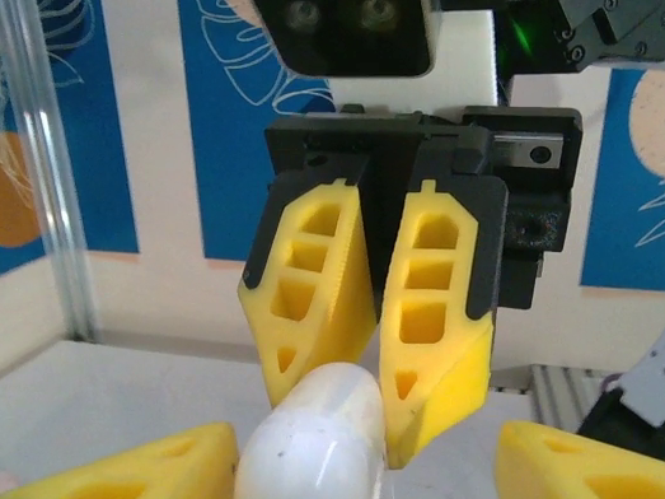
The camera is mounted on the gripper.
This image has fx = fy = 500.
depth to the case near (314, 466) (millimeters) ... 71
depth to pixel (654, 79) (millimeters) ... 551
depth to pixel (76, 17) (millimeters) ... 709
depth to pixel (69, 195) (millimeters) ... 796
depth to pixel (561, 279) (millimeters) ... 647
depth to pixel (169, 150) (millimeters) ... 738
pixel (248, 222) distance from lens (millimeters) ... 741
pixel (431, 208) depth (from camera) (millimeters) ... 126
